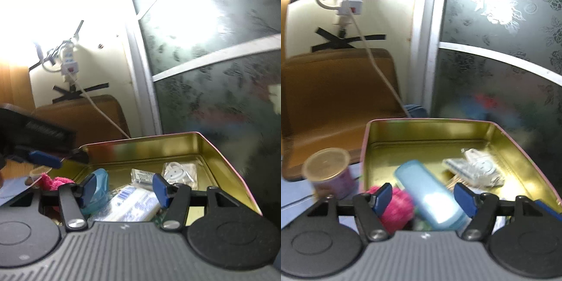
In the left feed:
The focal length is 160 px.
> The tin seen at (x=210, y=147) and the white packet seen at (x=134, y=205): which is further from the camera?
Of the tin seen at (x=210, y=147) and the white packet seen at (x=134, y=205), the more remote from the camera is the tin.
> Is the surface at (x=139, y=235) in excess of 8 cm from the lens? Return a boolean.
false
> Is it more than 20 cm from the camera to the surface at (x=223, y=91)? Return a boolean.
true
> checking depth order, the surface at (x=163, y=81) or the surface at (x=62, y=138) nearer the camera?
Between the surface at (x=163, y=81) and the surface at (x=62, y=138), the lens is nearest to the surface at (x=62, y=138).
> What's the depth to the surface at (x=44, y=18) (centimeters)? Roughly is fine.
The surface at (x=44, y=18) has a depth from the camera of 46 cm.
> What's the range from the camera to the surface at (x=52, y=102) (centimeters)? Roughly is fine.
From the viewpoint of this photo, the surface at (x=52, y=102) is 54 cm away.
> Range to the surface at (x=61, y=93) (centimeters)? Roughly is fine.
From the viewpoint of this photo, the surface at (x=61, y=93) is 55 cm away.
